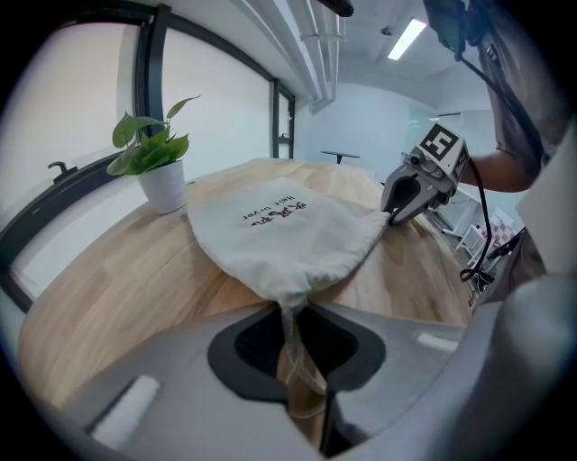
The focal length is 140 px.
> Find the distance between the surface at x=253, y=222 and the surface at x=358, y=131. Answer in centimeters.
365.7cm
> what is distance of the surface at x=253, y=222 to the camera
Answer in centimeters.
17.4cm
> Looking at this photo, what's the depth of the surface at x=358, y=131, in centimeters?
249.8cm
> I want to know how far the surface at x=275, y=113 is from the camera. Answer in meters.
1.520m
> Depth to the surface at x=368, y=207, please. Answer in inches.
10.1in
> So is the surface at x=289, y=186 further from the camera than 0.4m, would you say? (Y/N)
N
